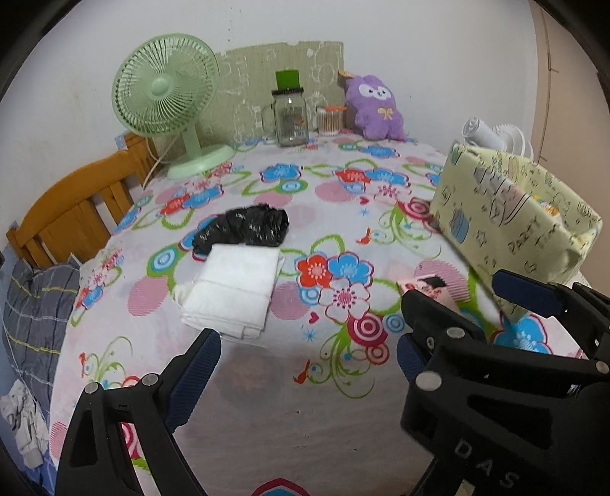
Which is at less depth: the point at (x=489, y=374) or the point at (x=433, y=236)?
Answer:
the point at (x=489, y=374)
Which of the point at (x=409, y=81) and the point at (x=467, y=327) is at the front, depth-wise?
Answer:
the point at (x=467, y=327)
How far back from the lens is the point at (x=226, y=296)?
Answer:
6.5 in
Along the viewing direction, how far away is the point at (x=352, y=84)?
Answer:
18.6 in
In this picture, how far from the camera is the point at (x=158, y=388)?
Answer:
2.5 in
